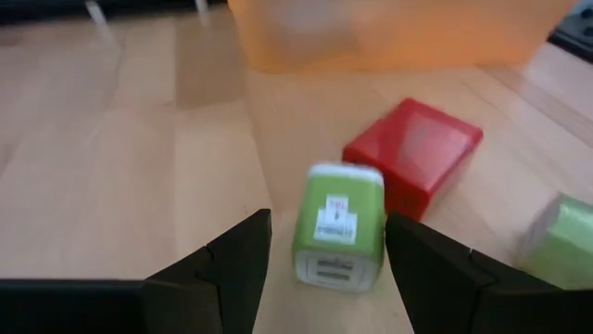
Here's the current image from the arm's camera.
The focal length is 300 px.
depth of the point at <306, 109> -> ~8.0 in.
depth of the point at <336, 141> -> ~7.1 in.
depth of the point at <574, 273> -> ~4.1 in.
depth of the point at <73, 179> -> ~6.4 in.
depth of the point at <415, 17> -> ~8.2 in.
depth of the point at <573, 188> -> ~6.1 in.
